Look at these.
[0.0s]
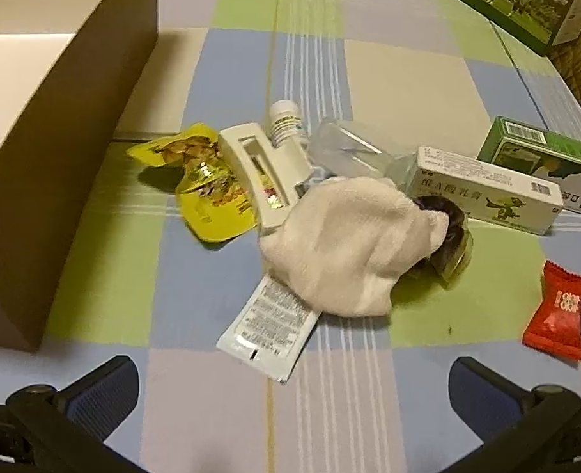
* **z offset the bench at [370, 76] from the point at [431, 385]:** 18 centimeters
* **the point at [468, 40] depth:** 53 centimeters
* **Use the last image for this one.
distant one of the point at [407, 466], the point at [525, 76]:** The point at [525, 76]
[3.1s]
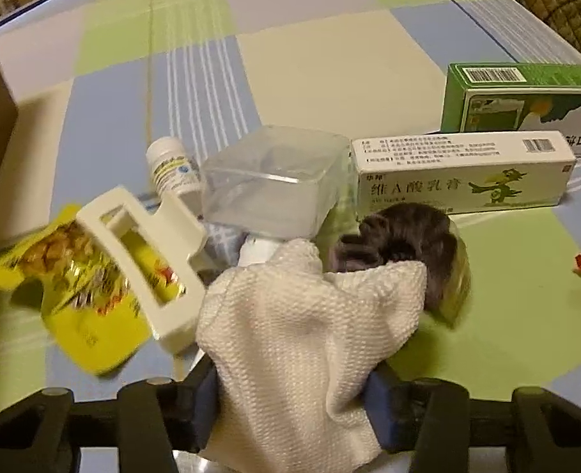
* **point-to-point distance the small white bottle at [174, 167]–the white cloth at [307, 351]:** 16 centimeters
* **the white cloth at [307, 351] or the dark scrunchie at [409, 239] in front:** The white cloth
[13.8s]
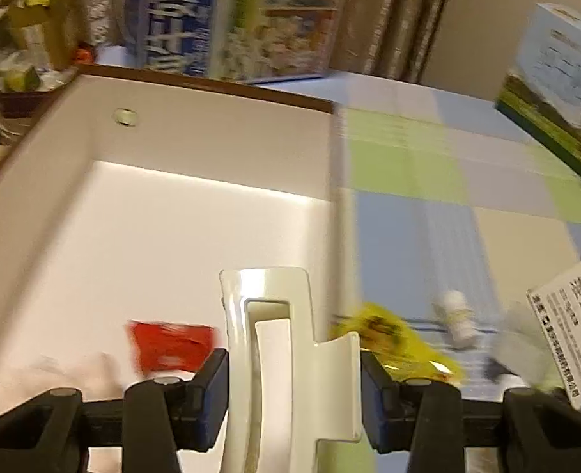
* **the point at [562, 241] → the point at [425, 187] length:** 19 centimeters
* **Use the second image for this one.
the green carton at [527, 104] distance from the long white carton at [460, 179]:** 7 centimeters
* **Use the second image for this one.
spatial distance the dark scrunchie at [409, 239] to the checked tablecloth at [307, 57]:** 21 centimeters
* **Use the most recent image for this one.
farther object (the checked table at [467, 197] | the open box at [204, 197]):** The checked table
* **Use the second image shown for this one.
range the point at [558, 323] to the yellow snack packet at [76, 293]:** 24 centimeters
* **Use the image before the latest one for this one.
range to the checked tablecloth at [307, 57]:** 35 centimeters
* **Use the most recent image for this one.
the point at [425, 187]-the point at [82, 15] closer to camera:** The point at [425, 187]
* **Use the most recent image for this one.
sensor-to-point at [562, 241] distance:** 52 centimeters
